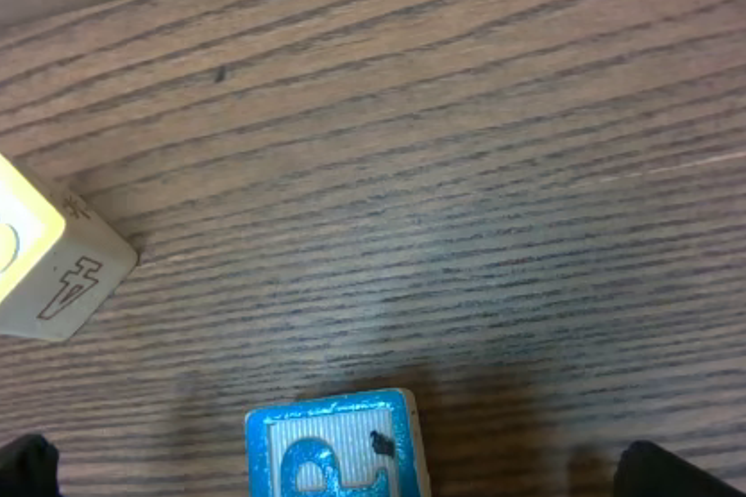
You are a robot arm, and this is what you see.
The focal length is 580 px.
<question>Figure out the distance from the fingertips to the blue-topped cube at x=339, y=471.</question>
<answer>Estimated at 0.5 centimetres.</answer>
